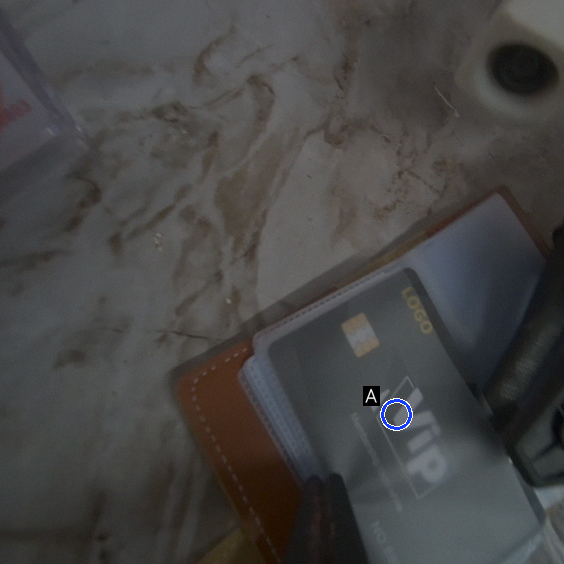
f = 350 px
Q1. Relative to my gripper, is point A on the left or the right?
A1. right

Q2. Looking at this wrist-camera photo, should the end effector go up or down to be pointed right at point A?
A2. up

